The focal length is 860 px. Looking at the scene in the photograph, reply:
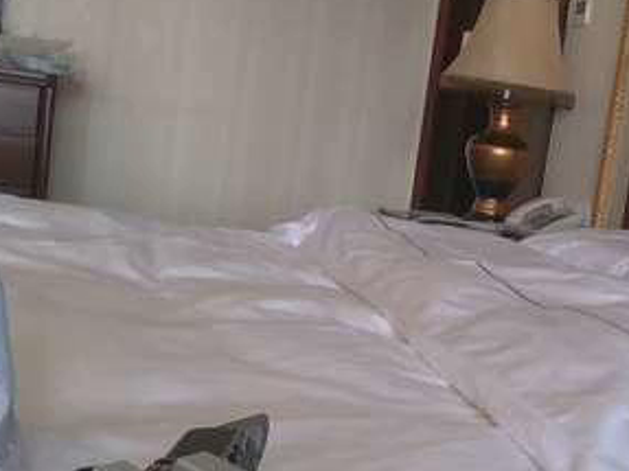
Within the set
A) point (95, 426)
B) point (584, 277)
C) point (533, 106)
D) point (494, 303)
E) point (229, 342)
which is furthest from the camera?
point (533, 106)

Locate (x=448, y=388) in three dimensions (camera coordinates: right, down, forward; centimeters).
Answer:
(13.3, 15.1, 83.7)

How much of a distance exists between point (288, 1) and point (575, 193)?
172.8 cm

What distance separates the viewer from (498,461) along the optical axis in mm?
629

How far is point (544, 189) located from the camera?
2.886m

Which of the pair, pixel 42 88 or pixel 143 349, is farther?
pixel 42 88

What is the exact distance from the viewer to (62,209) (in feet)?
5.607

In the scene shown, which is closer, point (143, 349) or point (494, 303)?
point (143, 349)

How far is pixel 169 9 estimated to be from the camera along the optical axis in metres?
3.707

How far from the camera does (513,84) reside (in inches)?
100.25

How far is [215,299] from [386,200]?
307.1 centimetres

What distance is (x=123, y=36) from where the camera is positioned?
3.678m

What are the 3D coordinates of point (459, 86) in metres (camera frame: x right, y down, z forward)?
(0.467, -0.479, 2.720)

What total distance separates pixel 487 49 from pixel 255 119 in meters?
1.482

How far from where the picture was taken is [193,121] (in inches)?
149.73

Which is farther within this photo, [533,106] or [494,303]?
[533,106]

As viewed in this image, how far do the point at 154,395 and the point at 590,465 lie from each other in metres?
0.356

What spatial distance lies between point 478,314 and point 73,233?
791mm

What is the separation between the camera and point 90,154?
12.226 feet

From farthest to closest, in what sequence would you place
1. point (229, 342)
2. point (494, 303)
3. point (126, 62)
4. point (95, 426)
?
point (126, 62), point (494, 303), point (229, 342), point (95, 426)

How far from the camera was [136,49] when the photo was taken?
370.1 cm

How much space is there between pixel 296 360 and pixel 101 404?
0.673 ft

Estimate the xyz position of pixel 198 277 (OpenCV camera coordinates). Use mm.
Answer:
(-163, 60, 1269)
